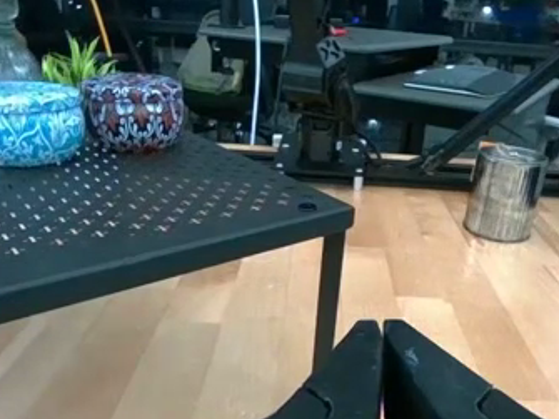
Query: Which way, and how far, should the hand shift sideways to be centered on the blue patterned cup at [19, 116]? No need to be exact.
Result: left by 17 centimetres
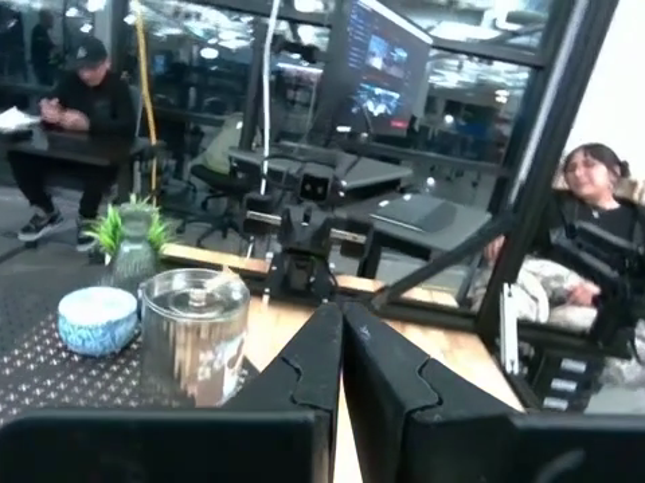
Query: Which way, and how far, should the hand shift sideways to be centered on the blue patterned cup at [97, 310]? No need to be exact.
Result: left by 18 centimetres
